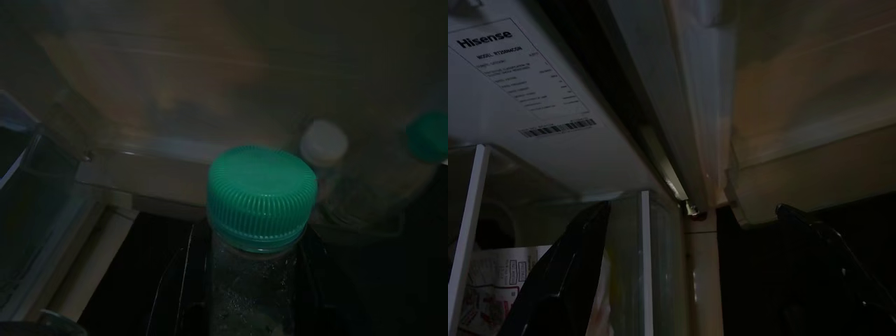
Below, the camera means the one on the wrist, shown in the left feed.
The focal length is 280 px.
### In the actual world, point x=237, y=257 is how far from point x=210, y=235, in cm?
1.1cm

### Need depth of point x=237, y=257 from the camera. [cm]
7.5cm

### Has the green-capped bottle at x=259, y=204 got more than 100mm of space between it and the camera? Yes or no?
No

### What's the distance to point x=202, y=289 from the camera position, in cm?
6.9cm

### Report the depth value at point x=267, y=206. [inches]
2.5in

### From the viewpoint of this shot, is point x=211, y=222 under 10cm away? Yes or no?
Yes

